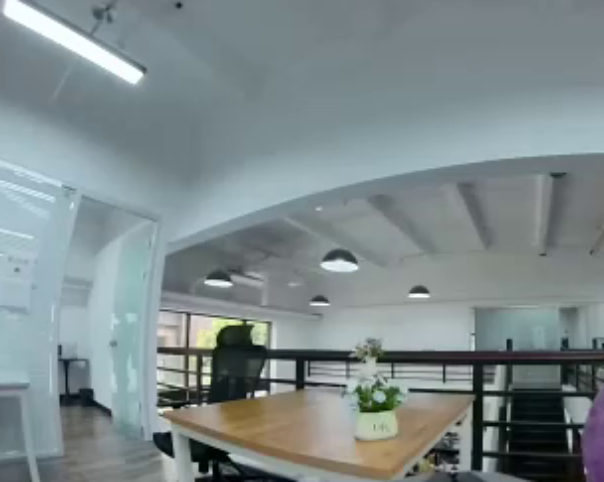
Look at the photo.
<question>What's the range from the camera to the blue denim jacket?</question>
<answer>This photo doesn't show any blue denim jacket.</answer>
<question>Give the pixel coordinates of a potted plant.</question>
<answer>378,409</answer>
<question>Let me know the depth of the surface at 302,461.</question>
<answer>0.64 m.</answer>
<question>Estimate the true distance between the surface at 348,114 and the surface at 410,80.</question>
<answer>0.55 m.</answer>
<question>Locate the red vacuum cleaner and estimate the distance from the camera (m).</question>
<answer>I can't answer that: there isn't a red vacuum cleaner in the photo.</answer>
